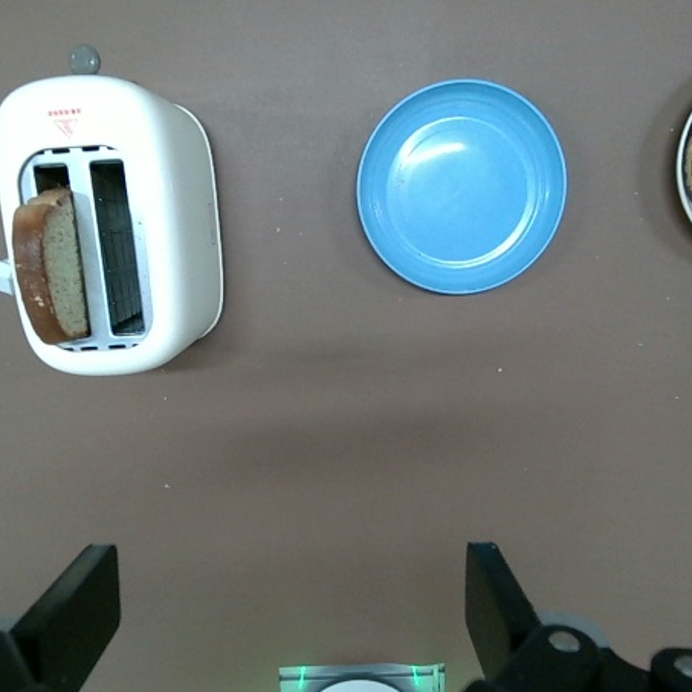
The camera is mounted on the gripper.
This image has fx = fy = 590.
[request] Still short of the toaster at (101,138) after the jaws advance 8 in straight ahead?
Options: Yes | No
[reply] Yes
[request] fingertips to the bread slice at (43,232), full move in tool frame pls
Options: 7.1 in to the right, then 4.2 in down, then 9.2 in forward | 7.1 in to the right, then 4.2 in up, then 9.2 in forward | 7.1 in to the left, then 4.2 in down, then 9.2 in forward | 7.1 in to the left, then 4.2 in up, then 9.2 in forward
[reply] 7.1 in to the left, then 4.2 in up, then 9.2 in forward
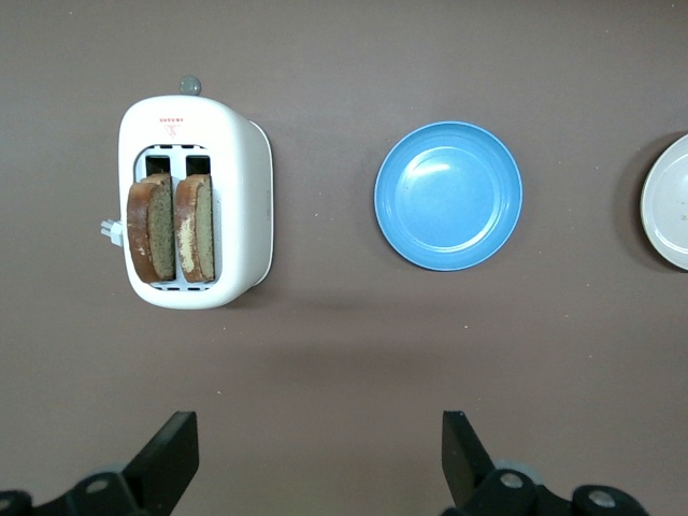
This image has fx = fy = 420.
[request] Still short of the bread slice at (148,203) after the jaws advance 3.8 in straight ahead?
Options: No | Yes
[reply] Yes
